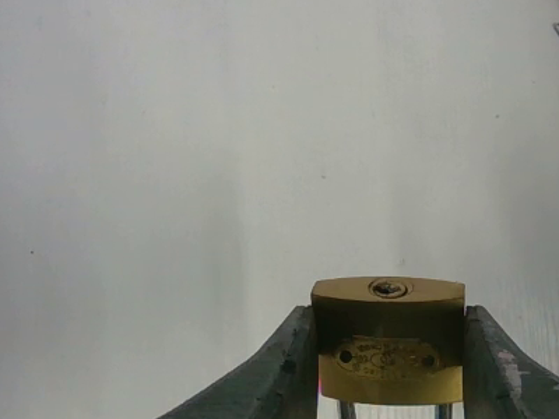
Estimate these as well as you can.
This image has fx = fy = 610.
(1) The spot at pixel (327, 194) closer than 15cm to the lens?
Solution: no
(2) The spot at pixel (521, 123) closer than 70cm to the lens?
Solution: yes
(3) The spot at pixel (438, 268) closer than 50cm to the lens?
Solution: yes
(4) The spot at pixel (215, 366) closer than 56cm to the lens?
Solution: yes
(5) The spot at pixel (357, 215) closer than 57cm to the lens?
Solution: yes
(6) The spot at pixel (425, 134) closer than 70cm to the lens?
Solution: yes
